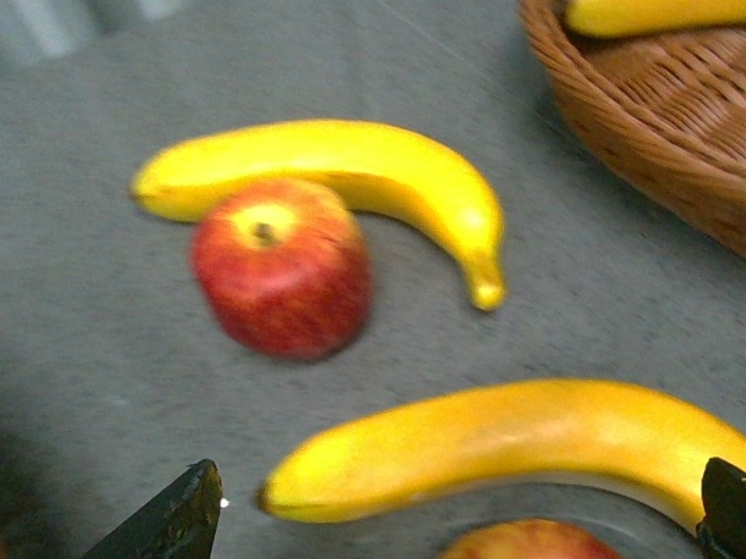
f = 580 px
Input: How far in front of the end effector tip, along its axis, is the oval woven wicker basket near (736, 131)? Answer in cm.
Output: 23.8
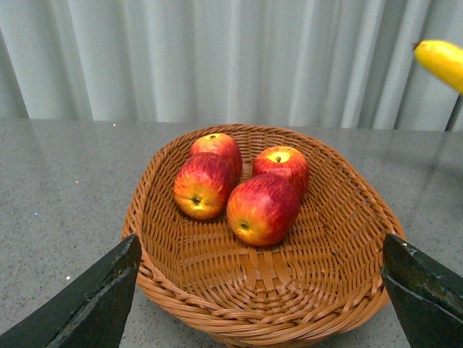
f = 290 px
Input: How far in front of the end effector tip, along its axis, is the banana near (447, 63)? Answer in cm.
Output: 28.3
